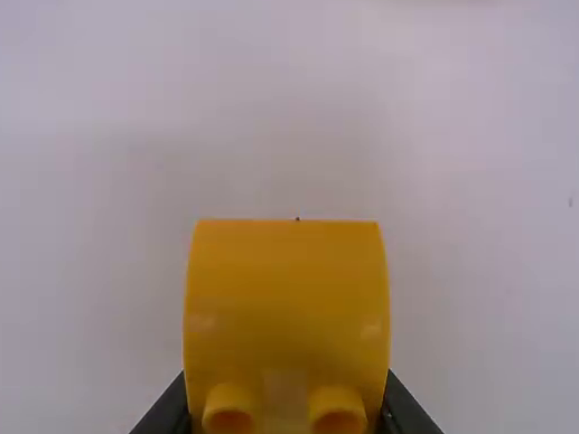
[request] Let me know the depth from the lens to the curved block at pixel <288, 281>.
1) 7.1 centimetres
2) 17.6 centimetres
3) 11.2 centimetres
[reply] 1) 7.1 centimetres
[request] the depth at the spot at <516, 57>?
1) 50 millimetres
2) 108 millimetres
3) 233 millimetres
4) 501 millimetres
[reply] 2) 108 millimetres
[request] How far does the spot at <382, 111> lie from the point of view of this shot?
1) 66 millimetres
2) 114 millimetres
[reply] 2) 114 millimetres
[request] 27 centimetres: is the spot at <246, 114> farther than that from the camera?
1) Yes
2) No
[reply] 2) No
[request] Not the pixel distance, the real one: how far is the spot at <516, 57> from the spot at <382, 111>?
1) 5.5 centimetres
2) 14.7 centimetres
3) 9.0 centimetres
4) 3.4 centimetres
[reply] 4) 3.4 centimetres
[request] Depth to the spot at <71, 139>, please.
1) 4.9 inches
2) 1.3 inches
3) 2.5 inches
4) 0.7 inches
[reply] 1) 4.9 inches
